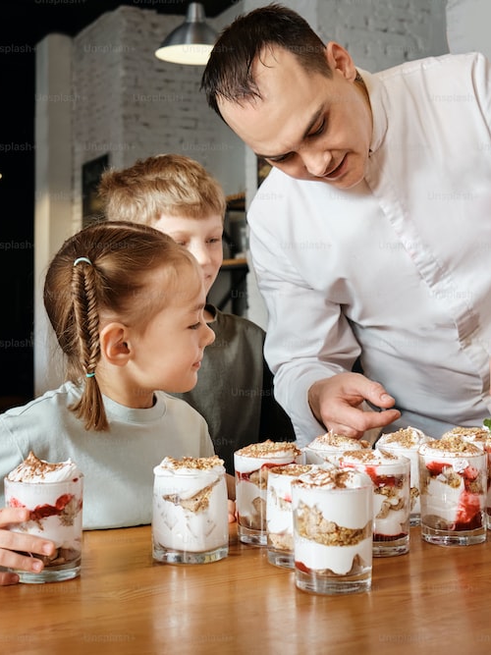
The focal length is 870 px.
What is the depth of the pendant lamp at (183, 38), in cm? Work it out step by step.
Endpoints: (200, 3), (159, 60)
Physical size ≈ 32.5 cm
Size in the image = sqrt((200 - 159)^2 + (60 - 3)^2) = 70 px
Distance = focal length * physical size / size in the image = 870 * 32.5 / 70 = 403.9 cm
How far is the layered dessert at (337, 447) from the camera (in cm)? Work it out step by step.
Endpoints: (310, 463), (362, 439)
Physical size ≈ 8.6 cm
Size in the image = sqrt((362 - 310)^2 + (463 - 439)^2) = 57 px
Distance = focal length * physical size / size in the image = 870 * 8.6 / 57 = 131.3 cm
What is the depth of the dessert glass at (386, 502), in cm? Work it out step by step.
Endpoints: (375, 449), (375, 557)
Physical size ≈ 14.3 cm
Size in the image = 557 - 449 = 108 px
Distance = focal length * physical size / size in the image = 870 * 14.3 / 108 = 115.2 cm
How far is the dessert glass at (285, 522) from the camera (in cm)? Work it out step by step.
Endpoints: (295, 463), (271, 564)
Physical size ≈ 13.2 cm
Size in the image = sqrt((295 - 271)^2 + (564 - 463)^2) = 104 px
Distance = focal length * physical size / size in the image = 870 * 13.2 / 104 = 110.4 cm
